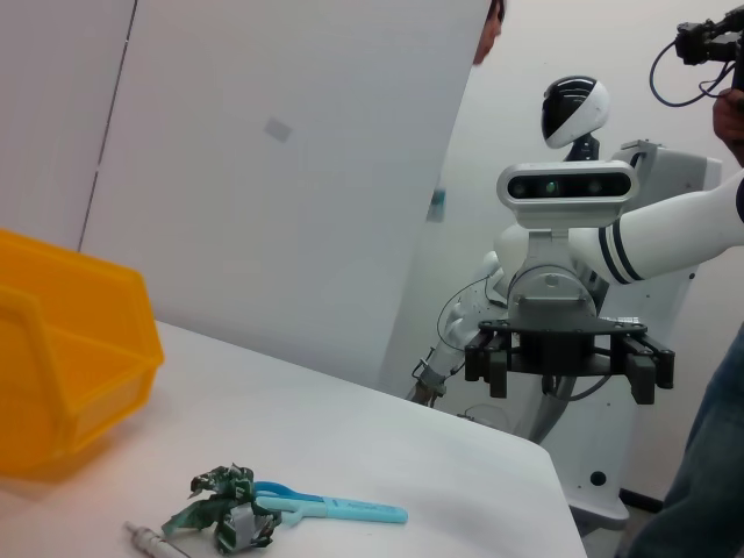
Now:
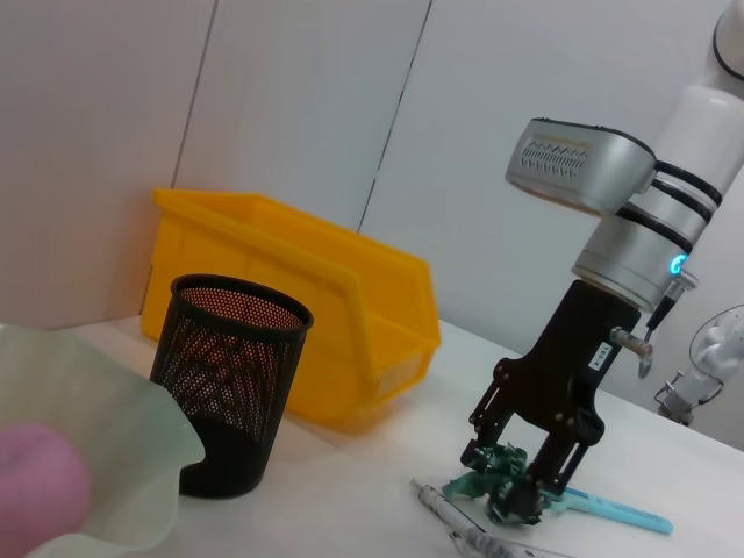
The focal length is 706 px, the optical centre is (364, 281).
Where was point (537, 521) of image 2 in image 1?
[269, 542]
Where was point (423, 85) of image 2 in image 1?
[139, 76]
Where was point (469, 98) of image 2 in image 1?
[190, 91]
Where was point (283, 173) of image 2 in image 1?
out of view
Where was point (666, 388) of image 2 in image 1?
[422, 364]
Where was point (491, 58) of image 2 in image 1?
[209, 49]
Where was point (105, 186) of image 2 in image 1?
out of view
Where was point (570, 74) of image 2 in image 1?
[291, 68]
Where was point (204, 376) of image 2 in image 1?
out of view
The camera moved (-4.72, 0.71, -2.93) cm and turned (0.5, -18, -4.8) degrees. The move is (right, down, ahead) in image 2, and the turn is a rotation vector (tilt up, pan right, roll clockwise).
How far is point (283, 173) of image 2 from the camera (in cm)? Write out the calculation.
Match in image 1: out of view, so can't triangulate
Estimated depth ≈ 73.4 cm
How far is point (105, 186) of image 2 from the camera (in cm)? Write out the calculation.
Match in image 1: out of view, so can't triangulate
Estimated depth ≈ 51.6 cm
